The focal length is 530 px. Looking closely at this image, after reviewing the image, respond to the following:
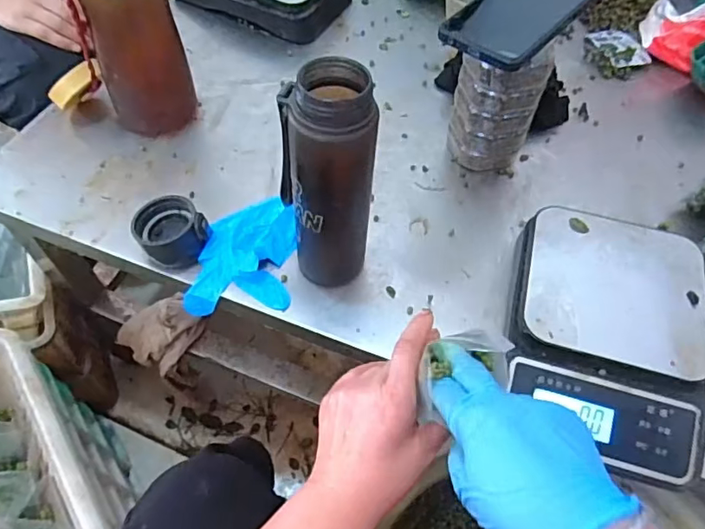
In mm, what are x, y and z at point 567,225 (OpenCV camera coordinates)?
(194, -35, 476)

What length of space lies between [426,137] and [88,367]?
0.577 metres

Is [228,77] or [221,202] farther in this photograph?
[228,77]

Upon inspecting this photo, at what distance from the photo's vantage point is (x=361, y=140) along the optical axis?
37.1cm

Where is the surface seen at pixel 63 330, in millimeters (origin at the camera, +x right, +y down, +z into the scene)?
(-405, 93, 741)

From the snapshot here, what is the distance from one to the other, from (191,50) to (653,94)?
60.0 centimetres

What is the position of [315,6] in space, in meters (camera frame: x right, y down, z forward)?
(-0.048, -0.338, 0.693)

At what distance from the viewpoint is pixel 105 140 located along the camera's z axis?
589 millimetres

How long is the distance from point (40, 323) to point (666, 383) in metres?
0.722

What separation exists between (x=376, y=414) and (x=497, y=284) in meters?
0.212

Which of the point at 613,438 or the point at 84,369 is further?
the point at 84,369

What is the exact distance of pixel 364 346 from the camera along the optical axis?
45.6 cm

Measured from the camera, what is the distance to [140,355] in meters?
0.706

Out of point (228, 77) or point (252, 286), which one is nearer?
point (252, 286)

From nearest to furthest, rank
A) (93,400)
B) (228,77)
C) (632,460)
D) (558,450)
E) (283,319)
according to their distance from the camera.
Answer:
1. (558,450)
2. (632,460)
3. (283,319)
4. (228,77)
5. (93,400)

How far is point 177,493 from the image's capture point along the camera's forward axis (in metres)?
0.358

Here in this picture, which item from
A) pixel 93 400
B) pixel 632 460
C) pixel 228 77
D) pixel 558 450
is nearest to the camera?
pixel 558 450

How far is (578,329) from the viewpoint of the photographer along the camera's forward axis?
0.416m

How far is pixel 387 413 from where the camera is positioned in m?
0.342

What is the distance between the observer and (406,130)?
0.614 meters

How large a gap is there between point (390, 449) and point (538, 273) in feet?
0.661

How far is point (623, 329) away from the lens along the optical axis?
1.374 feet

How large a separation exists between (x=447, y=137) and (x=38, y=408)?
52.1 cm
